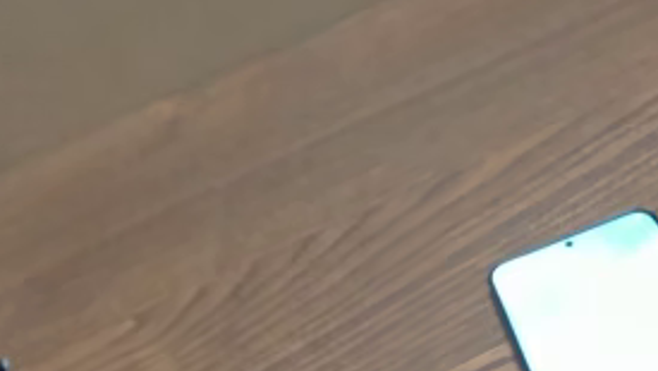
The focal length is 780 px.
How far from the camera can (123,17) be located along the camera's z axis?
0.602 m

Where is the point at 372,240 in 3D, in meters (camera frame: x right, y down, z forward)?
(0.022, 0.027, 0.398)

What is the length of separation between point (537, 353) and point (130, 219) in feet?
0.965

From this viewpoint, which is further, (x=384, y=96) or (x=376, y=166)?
(x=384, y=96)

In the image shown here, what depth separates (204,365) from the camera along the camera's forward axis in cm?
37.6

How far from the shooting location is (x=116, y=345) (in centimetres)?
41.2

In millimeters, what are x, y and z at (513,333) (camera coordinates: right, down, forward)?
(74, 59, 316)

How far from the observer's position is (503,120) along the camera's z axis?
434 mm

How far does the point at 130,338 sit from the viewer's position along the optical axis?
0.413 meters

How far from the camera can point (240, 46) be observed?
0.630 metres

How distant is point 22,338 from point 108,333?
0.060 m

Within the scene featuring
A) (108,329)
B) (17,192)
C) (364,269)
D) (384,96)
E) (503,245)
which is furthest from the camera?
(17,192)

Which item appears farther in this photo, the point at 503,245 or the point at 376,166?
the point at 376,166

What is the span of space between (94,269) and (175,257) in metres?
0.059

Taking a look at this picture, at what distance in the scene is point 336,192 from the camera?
442 mm

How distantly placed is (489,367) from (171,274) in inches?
7.90

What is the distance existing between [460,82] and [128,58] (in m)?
0.279

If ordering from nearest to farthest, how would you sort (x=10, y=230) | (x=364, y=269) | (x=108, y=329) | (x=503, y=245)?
(x=503, y=245) < (x=364, y=269) < (x=108, y=329) < (x=10, y=230)

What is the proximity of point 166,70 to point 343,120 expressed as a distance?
197 mm

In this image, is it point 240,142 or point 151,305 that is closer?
point 151,305

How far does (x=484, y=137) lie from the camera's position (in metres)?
0.428

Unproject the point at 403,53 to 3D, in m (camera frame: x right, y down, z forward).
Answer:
(0.053, -0.094, 0.543)

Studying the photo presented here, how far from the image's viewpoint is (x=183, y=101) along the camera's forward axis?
0.618m
